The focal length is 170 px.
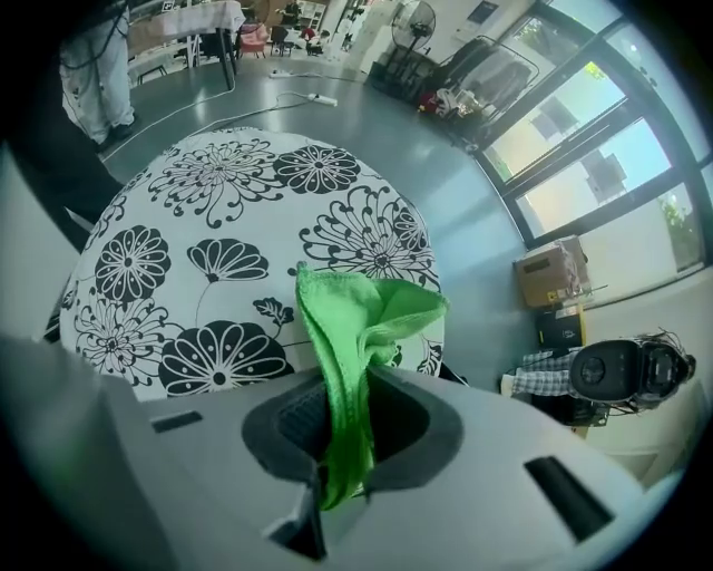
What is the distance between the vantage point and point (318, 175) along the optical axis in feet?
0.53

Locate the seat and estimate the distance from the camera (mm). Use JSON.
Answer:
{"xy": [201, 258], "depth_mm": 108}

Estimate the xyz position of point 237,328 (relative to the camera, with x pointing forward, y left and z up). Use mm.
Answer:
(109, 89, -35)

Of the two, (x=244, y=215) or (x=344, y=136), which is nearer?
(x=244, y=215)

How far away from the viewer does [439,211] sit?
0.99 m

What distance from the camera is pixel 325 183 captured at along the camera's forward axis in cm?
16.1

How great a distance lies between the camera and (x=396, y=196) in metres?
0.18

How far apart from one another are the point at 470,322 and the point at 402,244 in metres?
0.94

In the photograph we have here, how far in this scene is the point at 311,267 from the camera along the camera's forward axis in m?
0.14

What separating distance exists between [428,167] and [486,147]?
1.62 metres

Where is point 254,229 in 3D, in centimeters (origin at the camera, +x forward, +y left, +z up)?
(13.0, 8.8, 4.6)

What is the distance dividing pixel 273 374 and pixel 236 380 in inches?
1.16

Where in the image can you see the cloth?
(362, 317)

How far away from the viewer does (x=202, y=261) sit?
0.356ft

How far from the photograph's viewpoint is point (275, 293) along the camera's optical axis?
12.4cm

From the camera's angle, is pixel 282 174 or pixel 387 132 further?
pixel 387 132

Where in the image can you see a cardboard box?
(545,274)

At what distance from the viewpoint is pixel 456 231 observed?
3.316 feet

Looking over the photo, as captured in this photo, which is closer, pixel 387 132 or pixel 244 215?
pixel 244 215

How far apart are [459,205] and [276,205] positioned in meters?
1.45
